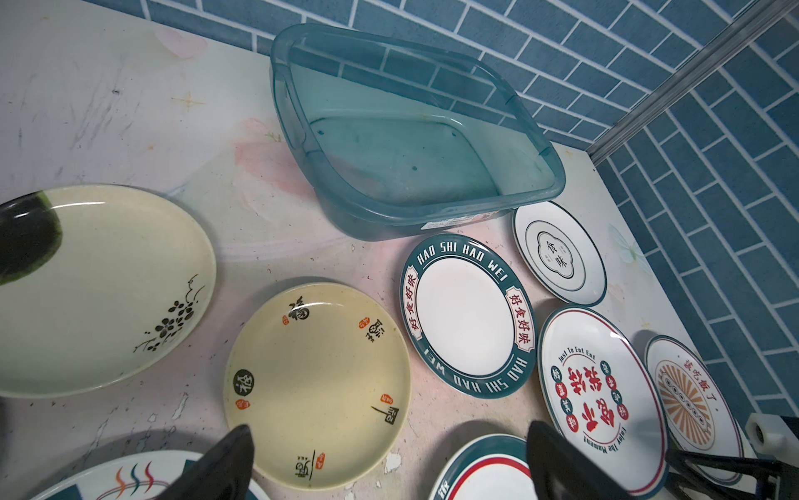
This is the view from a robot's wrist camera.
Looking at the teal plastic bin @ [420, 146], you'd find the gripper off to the left in this shot.
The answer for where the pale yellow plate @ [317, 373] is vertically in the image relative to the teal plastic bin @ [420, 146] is down.
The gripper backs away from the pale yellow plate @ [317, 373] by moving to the right.
